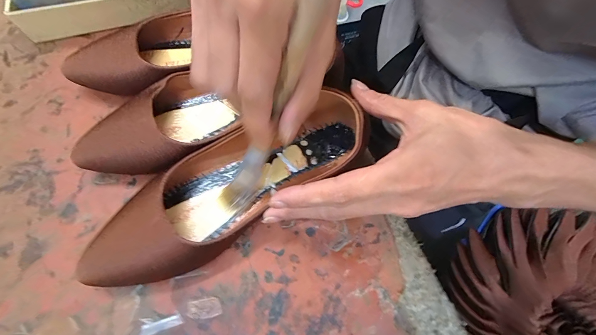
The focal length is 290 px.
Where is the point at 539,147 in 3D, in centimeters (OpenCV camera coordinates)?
(15.3, -1.3, 18.1)

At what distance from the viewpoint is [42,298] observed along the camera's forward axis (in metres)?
0.221

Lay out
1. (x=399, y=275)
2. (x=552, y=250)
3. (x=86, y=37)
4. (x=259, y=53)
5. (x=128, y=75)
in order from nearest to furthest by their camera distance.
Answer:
(x=259, y=53) → (x=399, y=275) → (x=128, y=75) → (x=86, y=37) → (x=552, y=250)

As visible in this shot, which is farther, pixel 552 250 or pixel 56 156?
pixel 552 250

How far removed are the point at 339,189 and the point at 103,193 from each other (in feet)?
0.713

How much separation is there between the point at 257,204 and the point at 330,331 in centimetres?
11.6

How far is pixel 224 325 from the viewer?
0.218m

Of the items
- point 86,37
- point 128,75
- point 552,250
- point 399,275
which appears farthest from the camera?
point 552,250

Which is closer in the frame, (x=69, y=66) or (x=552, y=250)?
(x=69, y=66)

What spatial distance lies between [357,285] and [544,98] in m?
0.267

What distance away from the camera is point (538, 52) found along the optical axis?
0.904 ft

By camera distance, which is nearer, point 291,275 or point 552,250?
point 291,275

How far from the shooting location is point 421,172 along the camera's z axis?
0.169m

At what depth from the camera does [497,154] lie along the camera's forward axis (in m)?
0.181

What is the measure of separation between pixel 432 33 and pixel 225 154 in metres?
0.255

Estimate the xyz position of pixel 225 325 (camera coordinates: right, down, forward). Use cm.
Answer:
(-5.5, 12.1, 21.8)

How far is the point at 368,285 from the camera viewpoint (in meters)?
0.230

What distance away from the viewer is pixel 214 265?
9.27 inches

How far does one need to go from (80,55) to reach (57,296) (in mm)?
217

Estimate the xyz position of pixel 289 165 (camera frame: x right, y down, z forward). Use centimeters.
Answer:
(-0.8, -0.2, 26.4)

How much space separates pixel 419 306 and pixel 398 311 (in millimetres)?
18

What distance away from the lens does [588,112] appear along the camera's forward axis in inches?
11.10

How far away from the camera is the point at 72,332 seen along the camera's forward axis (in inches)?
8.40
